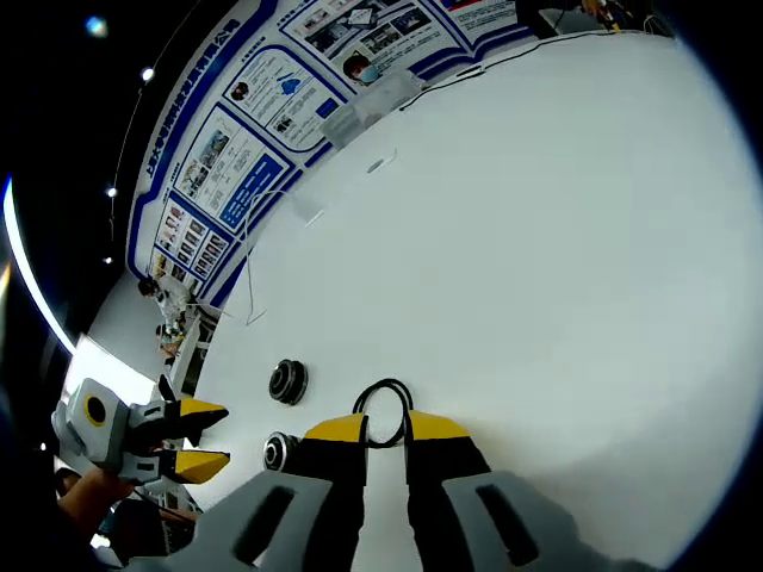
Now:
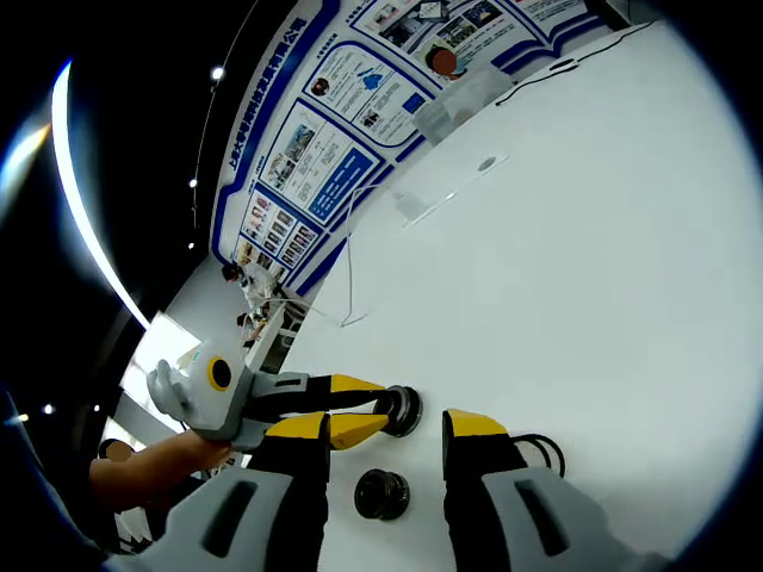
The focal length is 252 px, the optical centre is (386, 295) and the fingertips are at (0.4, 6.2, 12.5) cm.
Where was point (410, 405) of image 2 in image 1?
[296, 375]
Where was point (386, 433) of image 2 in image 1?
[279, 400]
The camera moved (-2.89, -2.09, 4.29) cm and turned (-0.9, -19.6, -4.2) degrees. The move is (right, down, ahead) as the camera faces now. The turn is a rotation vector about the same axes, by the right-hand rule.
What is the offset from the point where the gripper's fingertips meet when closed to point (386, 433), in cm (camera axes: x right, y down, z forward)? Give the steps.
Same point in image 1: (279, 400)
Lens distortion: significant, but it mostly cancels in the depth
With the camera's turn undone = (279, 400) rotated by (0.9, 19.6, 4.2) degrees = (365, 383)
Parallax in y = 383 − 433 = -50 px
Pixels from centre = 383 − 295 = 88 px
Depth = (focal length × move down − pixels from centre × move ahead) / parallax = (252 × (-2.09) − 88 × 4.29) / (-50) = (-526.68 − 377.52) / (-50) = -904.2 / (-50) = 18.1 cm
Right of the camera ≈ 0.0 cm
Down from the camera ≈ 11.1 cm
Offset = (right, down, depth) − fingertips = (0.0, 11.1, 18.1) − (0.4, 6.2, 12.5) = (-0.4, 4.9, 5.6) cm
Between the fingers? no
